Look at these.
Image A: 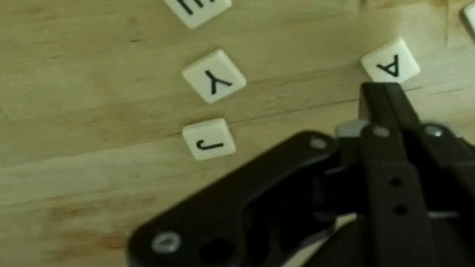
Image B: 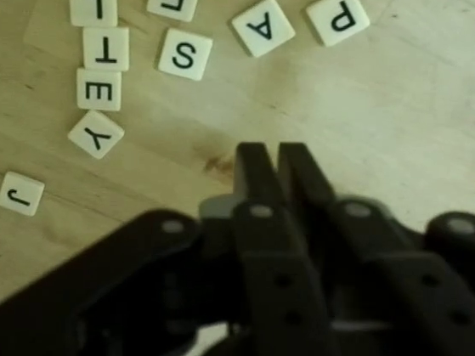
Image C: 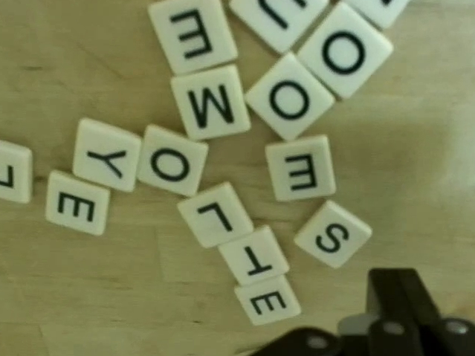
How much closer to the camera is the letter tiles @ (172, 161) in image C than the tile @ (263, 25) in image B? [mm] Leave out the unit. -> 82
